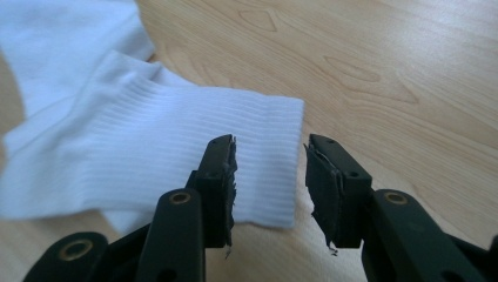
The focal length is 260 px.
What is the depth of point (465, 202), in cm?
12.9
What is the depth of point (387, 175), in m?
0.135
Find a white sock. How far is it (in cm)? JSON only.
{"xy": [147, 146], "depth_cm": 13.3}
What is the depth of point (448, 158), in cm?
13.7
